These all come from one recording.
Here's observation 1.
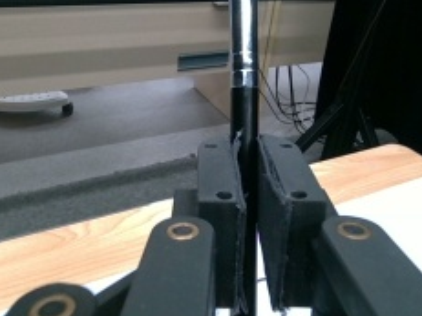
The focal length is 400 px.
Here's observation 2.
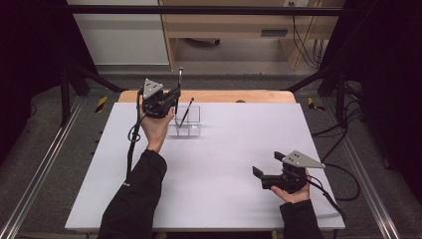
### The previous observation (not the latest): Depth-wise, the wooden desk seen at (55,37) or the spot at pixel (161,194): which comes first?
wooden desk seen at (55,37)

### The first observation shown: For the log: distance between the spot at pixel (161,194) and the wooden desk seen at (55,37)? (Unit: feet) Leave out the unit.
2.0

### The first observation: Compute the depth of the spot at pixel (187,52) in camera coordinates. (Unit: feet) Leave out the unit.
4.7

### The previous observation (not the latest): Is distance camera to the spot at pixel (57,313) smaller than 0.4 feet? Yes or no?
Yes.

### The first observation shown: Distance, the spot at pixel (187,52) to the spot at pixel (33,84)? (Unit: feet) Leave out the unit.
1.8

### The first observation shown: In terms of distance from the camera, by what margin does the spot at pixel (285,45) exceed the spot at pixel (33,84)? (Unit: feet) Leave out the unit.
1.3

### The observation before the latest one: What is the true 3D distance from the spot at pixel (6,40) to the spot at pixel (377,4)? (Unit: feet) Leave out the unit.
3.8

